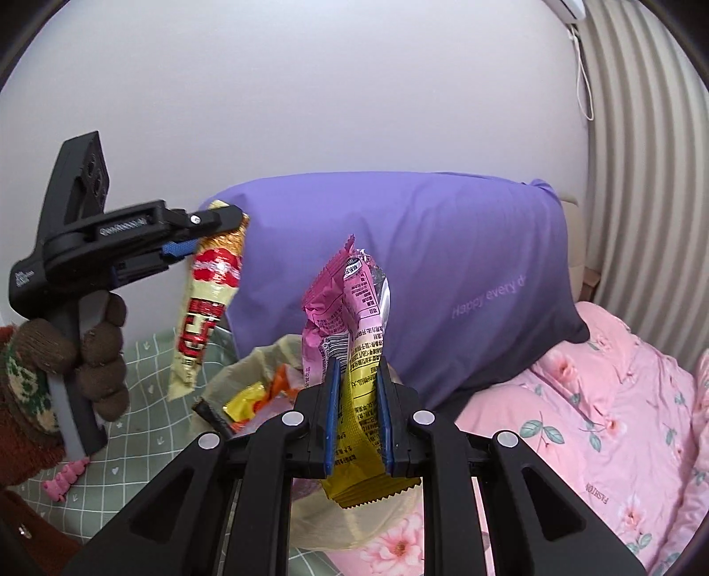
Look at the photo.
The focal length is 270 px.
the yellow wrapper @ <361, 443> → the purple pillow @ <421, 247> length: 408mm.
farthest of the trash bag @ <248, 367> and the yellow wrapper @ <361, 443>: The trash bag.
sensor-to-green checked sheet @ <146, 425> distance: 314mm.
